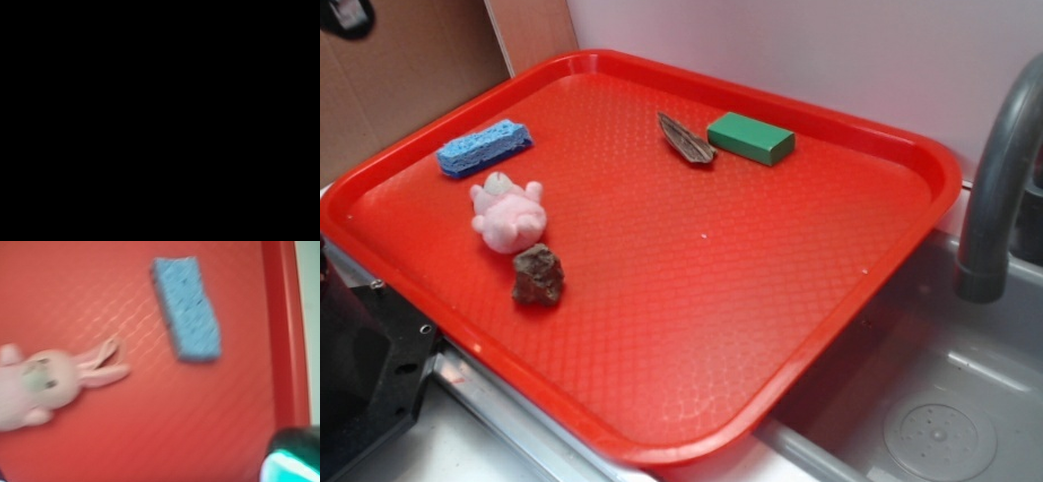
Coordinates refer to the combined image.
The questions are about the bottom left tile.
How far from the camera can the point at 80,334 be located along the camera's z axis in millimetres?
211

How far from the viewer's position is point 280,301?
0.210m

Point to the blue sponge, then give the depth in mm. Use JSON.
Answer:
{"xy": [186, 307], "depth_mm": 198}

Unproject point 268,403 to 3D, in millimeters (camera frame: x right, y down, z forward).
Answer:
(71, 27, 216)

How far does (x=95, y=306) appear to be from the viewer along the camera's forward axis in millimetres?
214

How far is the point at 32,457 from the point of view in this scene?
20.1cm

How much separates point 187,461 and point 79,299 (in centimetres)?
12.7

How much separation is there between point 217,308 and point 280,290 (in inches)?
1.61

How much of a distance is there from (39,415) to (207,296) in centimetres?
13.1

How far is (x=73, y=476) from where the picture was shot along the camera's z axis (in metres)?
0.202

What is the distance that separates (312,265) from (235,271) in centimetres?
5.7

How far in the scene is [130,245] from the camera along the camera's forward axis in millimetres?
220

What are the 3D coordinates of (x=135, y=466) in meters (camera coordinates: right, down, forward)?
(-0.015, 0.067, 0.206)

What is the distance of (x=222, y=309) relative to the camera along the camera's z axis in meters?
0.219

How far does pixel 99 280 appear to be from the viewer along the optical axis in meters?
0.216
